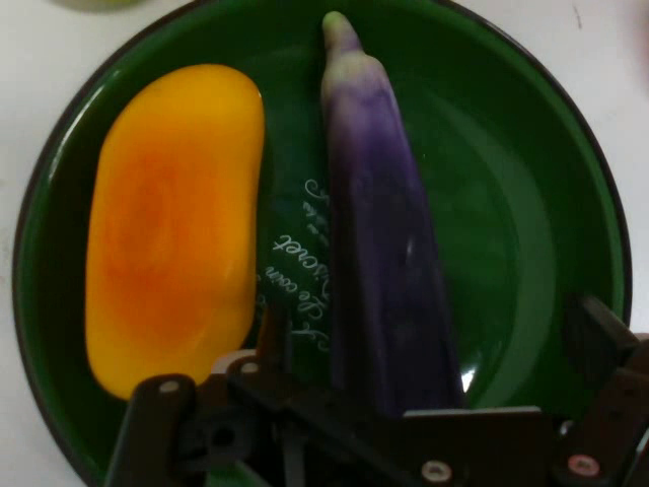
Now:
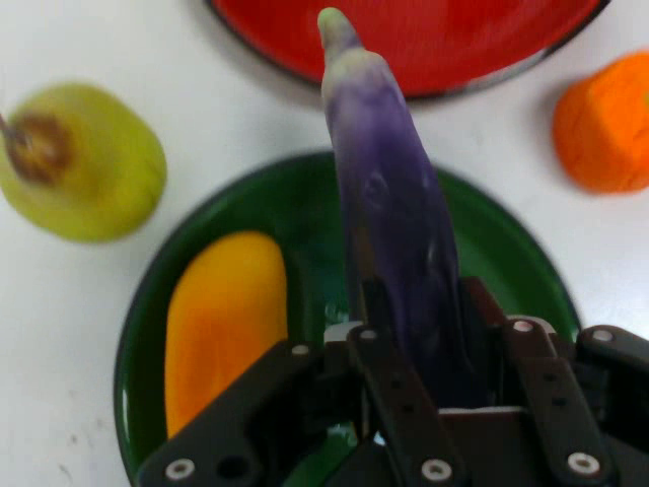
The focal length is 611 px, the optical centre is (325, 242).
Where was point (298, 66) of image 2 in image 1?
out of view
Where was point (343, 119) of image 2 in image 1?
moved
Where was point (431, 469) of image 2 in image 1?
on the gripper
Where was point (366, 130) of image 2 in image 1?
moved
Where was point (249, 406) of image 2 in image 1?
on the gripper
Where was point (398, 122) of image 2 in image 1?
moved
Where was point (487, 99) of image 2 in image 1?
out of view
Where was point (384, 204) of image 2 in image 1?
moved
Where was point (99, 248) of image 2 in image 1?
[89, 16]
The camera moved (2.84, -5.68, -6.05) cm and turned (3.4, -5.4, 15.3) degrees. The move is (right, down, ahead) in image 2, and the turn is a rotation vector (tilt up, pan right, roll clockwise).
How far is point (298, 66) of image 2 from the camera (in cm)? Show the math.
Match in image 1: out of view, so can't triangulate
Depth: about 30.7 cm
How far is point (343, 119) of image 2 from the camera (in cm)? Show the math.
Match in image 1: it moved, so can't triangulate
Depth: about 20.2 cm
